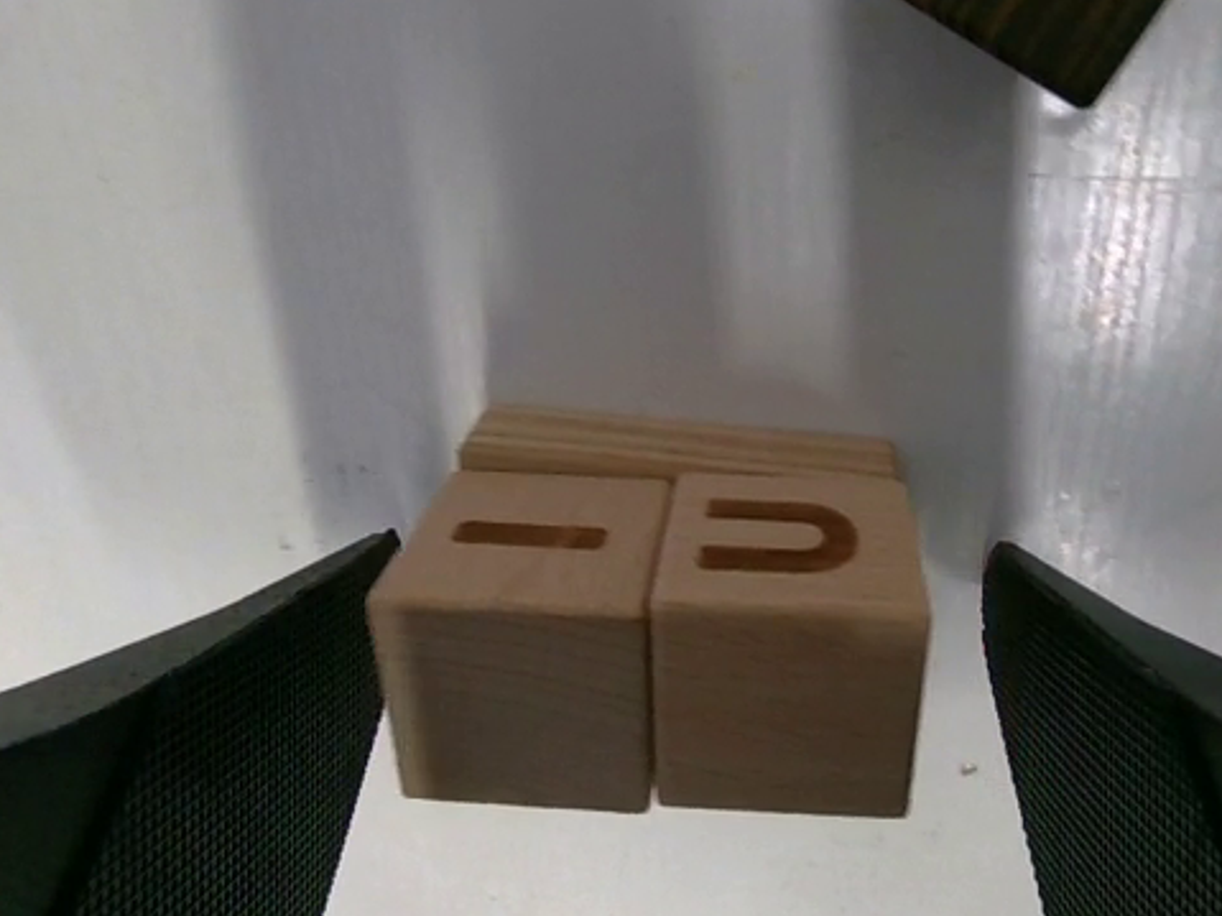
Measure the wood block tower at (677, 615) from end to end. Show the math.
Actual size ≈ 5.9 cm
Endpoints: (371, 597), (926, 630)
Size in pixels = sqrt((926 - 371)^2 + (630 - 597)^2) = 556 px
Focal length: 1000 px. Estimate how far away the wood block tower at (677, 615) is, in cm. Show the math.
Distance from the camera = focal length * actual size / size in pixels = 1000 * 5.9 / 556 = 10.6 cm
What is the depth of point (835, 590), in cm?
10.8
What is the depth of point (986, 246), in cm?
12.8
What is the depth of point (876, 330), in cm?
13.4
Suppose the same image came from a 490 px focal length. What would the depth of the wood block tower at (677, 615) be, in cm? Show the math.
Distance from the camera = focal length * actual size / size in pixels = 490 * 5.9 / 556 = 5.2 cm
